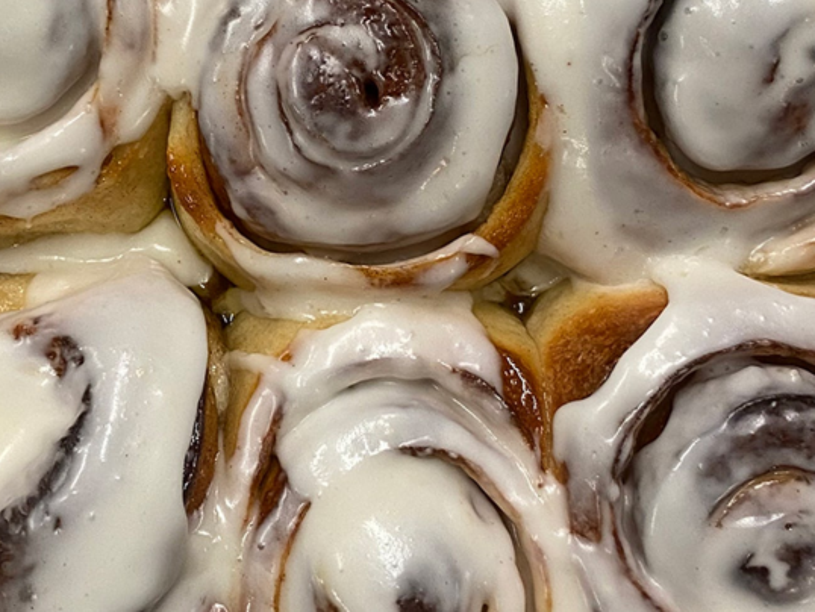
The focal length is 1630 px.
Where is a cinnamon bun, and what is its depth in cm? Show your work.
Pixel: (382, 470)
Edge pixels: (231, 403), (567, 552)
Apparent size = sqrt((567 - 231)^2 + (552 - 403)^2) = 368 px
Physical size ≈ 7.8 cm
Distance = focal length * physical size / apparent size = 1630 * 7.8 / 368 = 34.5 cm
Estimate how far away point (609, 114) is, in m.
0.341
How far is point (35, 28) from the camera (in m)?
0.344
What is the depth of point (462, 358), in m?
0.349
